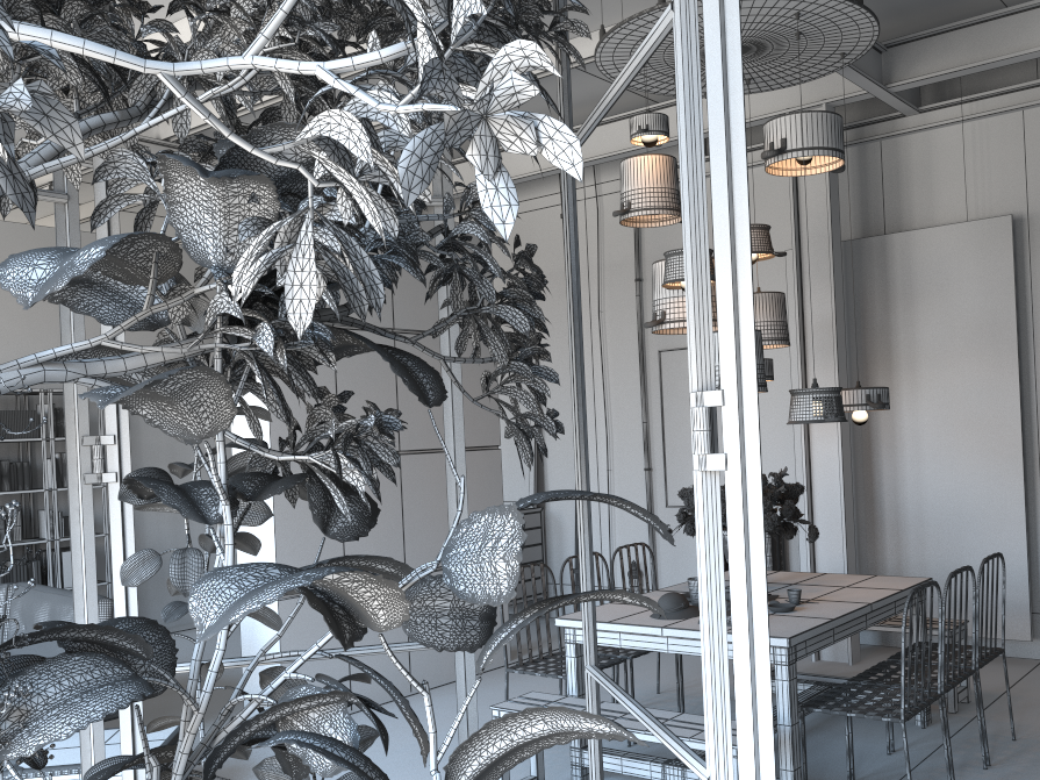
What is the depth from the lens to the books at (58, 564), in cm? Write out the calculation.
Opposite edges: (57, 546), (58, 587)
Physical size across the view ≈ 36.0 cm
Size in pixels = √((58 − 57)² + (587 − 546)²) = 41 px
Focal length ≈ 1030 px
Distance = focal length × physical size / size in pixels = 1030 × 36.0 / 41 = 904.4 cm
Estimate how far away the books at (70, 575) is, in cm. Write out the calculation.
Opposite edges: (69, 550), (69, 588)
Physical size across the view ≈ 32.4 cm
Size in pixels = 588 − 550 = 38 px
Distance = focal length × physical size / size in pixels = 1030 × 32.4 / 38 = 878.2 cm
